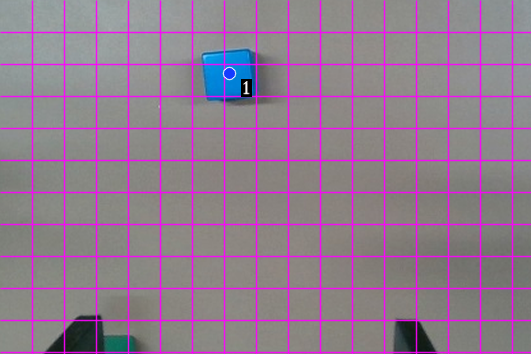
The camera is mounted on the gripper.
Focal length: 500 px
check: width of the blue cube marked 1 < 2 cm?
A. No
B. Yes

A

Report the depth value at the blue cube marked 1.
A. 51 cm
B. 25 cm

A

